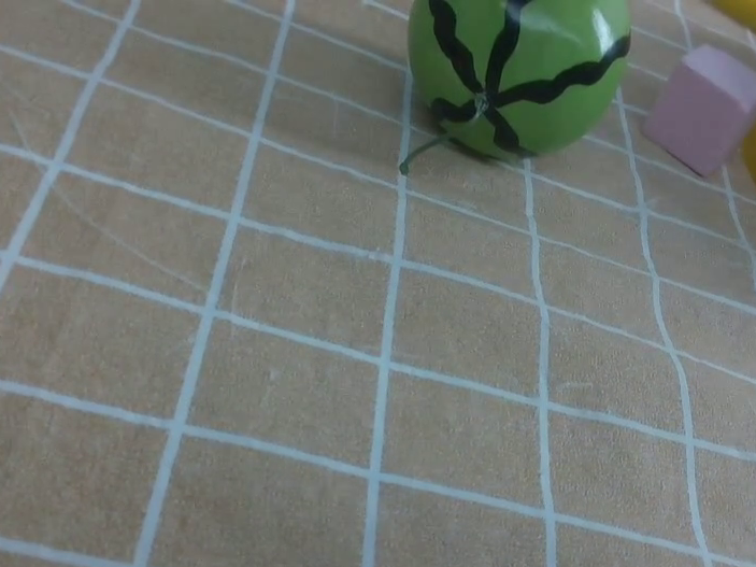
which way would the lilac cube at (705, 111) have to go, left or right, to be in the middle of the frame horizontally? Answer: left
The gripper's maximum opening is 0.02 metres. Is the lilac cube at (705, 111) narrow enough to go between the fingers? True or false? Answer: false
